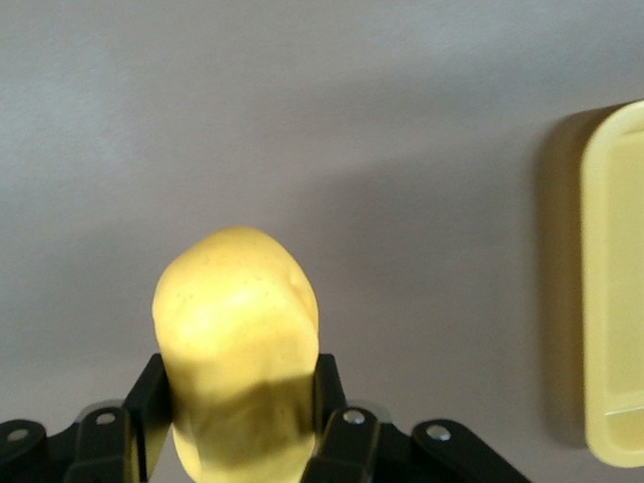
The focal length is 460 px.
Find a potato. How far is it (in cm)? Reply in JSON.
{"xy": [237, 355], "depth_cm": 12.9}
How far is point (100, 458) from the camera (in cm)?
9.6
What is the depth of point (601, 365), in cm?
33.3
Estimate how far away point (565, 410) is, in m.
0.348
